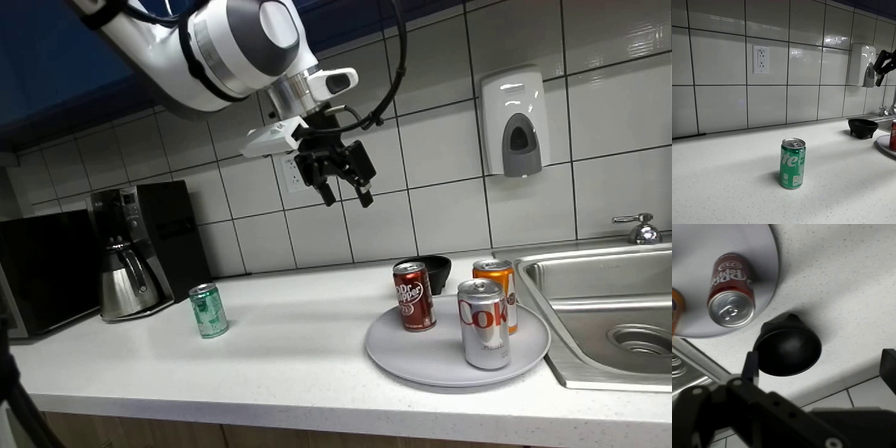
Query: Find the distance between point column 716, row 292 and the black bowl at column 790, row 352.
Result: 23.0 cm
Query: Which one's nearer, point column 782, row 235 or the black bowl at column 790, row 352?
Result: Point column 782, row 235
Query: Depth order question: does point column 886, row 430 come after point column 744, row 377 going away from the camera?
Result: No
